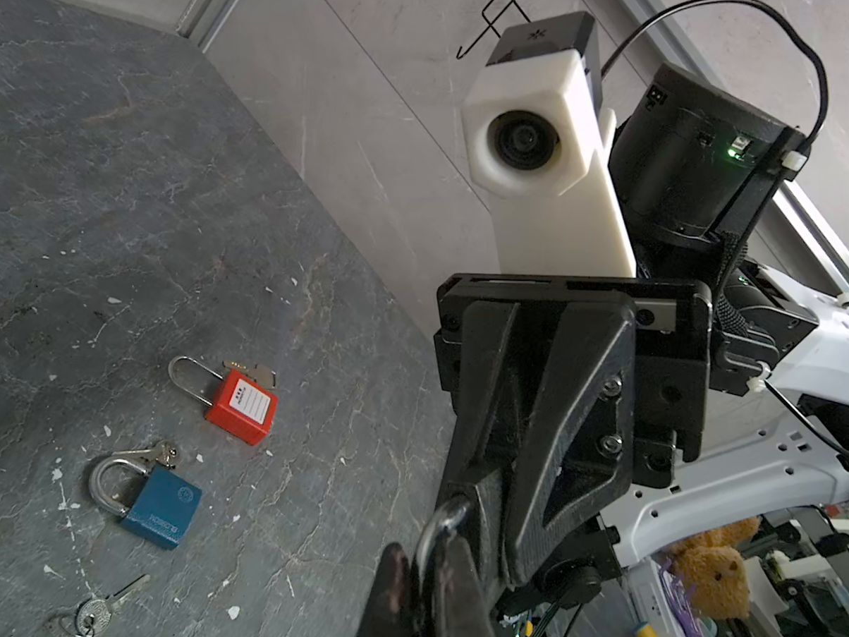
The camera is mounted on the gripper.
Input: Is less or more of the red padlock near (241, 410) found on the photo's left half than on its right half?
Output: more
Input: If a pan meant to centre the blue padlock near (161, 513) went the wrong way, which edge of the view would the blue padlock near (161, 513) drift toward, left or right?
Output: left
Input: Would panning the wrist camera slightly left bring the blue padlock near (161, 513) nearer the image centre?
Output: yes
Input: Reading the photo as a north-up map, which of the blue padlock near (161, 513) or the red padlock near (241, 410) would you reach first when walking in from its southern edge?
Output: the blue padlock
